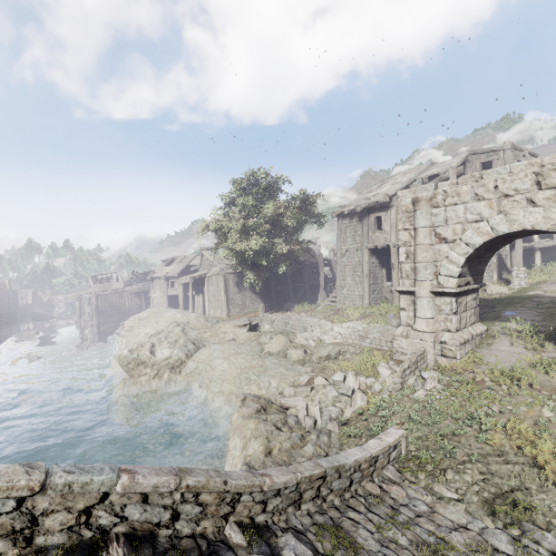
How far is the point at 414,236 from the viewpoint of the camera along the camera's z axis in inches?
428

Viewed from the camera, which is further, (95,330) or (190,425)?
(95,330)

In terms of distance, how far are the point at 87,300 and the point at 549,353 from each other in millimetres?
82335

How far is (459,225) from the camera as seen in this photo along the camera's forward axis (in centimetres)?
968

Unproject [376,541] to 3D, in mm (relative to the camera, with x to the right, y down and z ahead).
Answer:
(1580, 4212, 4602)

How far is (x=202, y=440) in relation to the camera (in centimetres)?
1110

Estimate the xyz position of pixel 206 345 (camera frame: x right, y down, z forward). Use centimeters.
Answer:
(-469, 439, 1892)

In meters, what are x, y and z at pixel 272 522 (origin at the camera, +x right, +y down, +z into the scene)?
(-0.09, 3.84, 4.51)

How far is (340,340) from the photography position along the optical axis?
14.5 metres

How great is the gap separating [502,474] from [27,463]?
8.14 metres

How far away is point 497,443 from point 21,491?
8.63 m

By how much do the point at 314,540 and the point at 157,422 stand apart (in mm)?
11496

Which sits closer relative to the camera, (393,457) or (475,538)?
(475,538)

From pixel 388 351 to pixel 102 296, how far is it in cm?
5421

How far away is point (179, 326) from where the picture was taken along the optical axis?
65.9ft

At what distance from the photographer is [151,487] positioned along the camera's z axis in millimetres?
3417

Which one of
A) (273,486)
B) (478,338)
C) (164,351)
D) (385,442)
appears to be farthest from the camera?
(164,351)

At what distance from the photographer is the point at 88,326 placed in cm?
4935

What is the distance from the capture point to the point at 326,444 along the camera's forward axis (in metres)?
8.02

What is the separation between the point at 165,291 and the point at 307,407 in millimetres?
37816

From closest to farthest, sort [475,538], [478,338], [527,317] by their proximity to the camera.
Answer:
[475,538]
[478,338]
[527,317]

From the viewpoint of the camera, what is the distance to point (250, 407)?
31.2 feet

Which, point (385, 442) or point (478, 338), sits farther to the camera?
point (478, 338)
